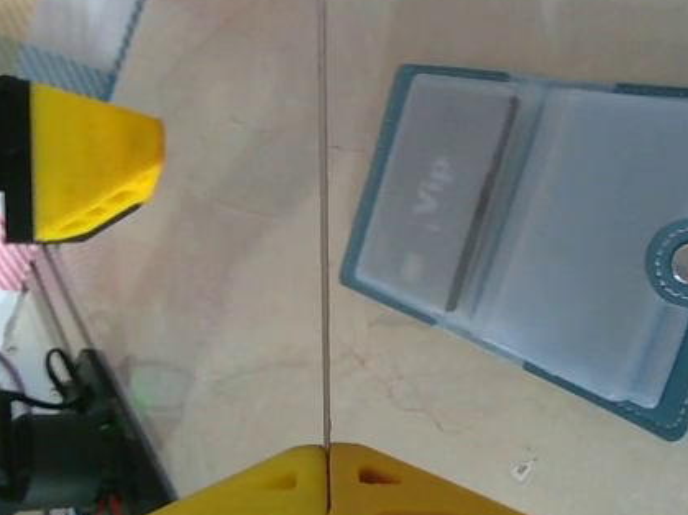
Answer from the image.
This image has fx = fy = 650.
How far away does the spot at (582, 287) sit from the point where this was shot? 21.6 centimeters
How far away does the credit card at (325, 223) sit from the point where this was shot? 33.0 centimeters
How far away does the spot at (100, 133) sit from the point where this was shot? 21.7 centimeters
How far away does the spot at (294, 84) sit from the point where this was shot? 37.2 centimeters
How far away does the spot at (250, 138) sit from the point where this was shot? 39.7 centimeters
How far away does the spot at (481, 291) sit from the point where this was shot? 24.6 centimeters
